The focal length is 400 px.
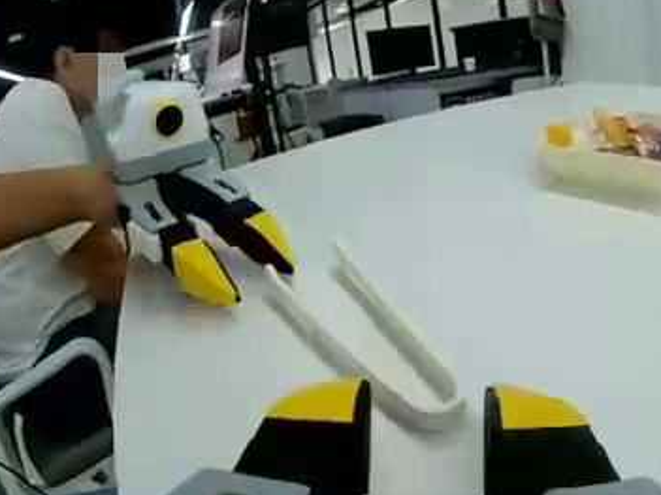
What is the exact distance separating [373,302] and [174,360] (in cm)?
11.5

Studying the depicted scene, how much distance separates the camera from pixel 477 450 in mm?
113

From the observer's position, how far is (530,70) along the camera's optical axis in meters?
2.19

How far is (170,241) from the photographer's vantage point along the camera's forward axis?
0.24m

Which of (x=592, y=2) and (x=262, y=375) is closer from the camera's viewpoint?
(x=262, y=375)

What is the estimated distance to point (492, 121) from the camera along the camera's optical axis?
60.4 cm

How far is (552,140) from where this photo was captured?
0.31 m

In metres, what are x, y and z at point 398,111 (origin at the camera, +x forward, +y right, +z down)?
(2.380, 0.413, -0.856)

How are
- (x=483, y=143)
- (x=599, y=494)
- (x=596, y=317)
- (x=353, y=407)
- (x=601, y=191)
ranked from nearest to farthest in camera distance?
1. (x=599, y=494)
2. (x=353, y=407)
3. (x=596, y=317)
4. (x=601, y=191)
5. (x=483, y=143)

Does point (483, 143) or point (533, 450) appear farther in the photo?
point (483, 143)

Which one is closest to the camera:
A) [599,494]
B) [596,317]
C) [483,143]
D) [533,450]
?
[599,494]

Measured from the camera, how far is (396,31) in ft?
8.75

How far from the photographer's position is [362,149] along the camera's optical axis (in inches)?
22.81

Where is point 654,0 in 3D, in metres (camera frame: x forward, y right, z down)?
(1.404, 1.843, -1.450)

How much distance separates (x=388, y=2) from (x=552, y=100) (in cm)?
453.8

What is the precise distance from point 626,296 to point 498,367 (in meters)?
0.08

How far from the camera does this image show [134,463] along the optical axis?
13.5 cm

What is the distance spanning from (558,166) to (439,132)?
327 millimetres

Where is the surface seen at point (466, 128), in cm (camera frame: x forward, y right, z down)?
(58.2, 21.2, -18.8)

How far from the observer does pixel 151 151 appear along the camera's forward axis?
26.3 centimetres

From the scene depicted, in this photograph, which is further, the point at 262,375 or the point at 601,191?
the point at 601,191

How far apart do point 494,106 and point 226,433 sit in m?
0.80

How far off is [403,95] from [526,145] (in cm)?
203.1
